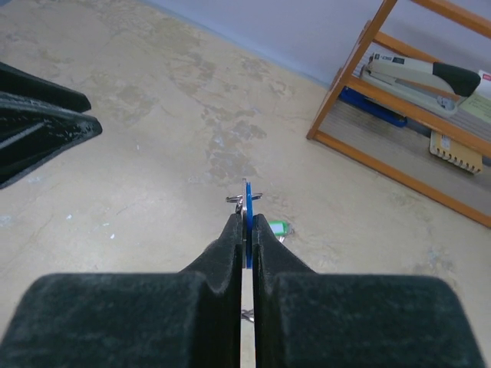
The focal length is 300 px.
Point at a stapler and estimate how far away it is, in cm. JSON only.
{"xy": [437, 87], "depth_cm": 42.0}
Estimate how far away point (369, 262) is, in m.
0.482
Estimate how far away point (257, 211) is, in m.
0.491
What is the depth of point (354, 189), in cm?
54.0
